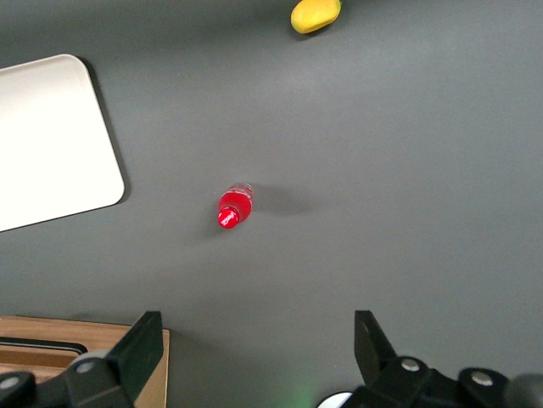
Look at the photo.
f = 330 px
hand-frame displacement to the bottle @ (234, 206) (inches; use signs: + is right and down and forward)	[-2.0, -0.4, 12.5]
